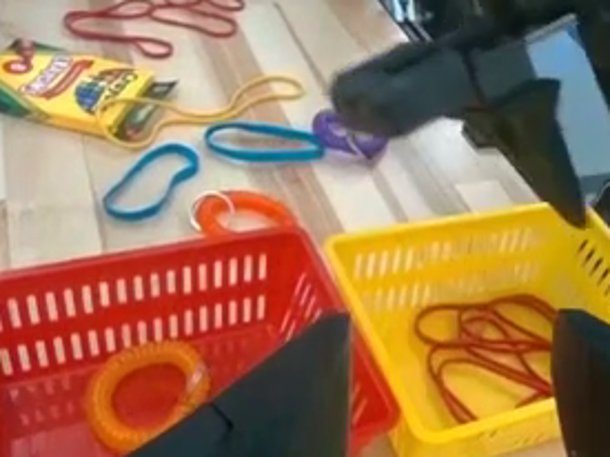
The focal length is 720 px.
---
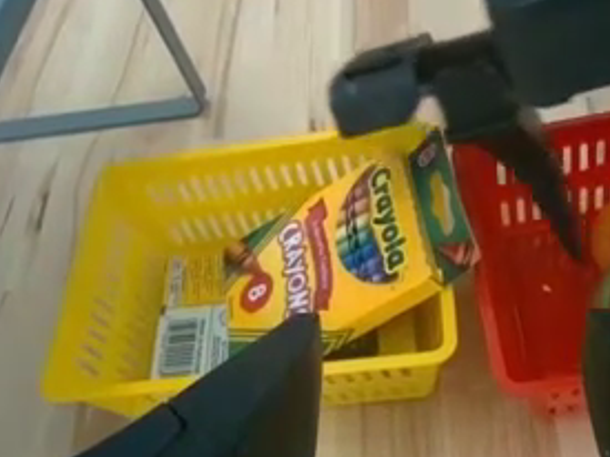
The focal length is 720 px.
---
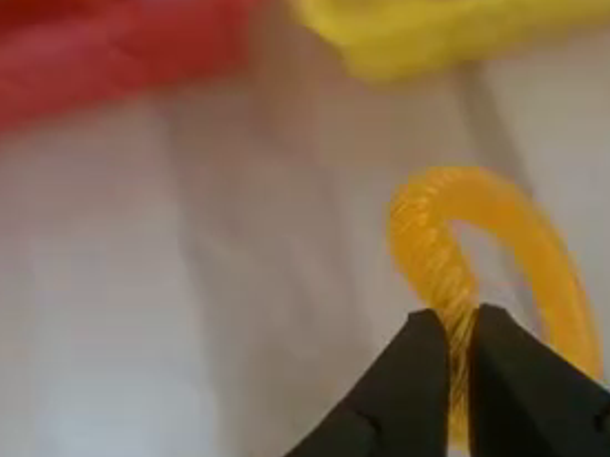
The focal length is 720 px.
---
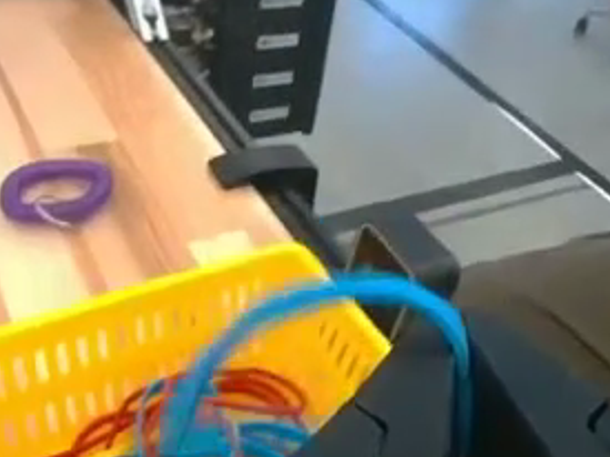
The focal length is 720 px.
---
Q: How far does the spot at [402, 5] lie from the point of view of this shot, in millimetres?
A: 2816 mm.
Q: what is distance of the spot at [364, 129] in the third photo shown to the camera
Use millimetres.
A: 218 mm.
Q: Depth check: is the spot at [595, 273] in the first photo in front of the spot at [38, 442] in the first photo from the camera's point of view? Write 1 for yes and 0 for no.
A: 0
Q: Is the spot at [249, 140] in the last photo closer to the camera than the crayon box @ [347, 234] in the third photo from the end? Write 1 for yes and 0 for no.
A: 0
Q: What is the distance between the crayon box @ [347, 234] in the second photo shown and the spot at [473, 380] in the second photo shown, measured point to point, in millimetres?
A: 80 mm.
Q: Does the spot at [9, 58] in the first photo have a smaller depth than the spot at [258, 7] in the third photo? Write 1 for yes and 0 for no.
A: 0
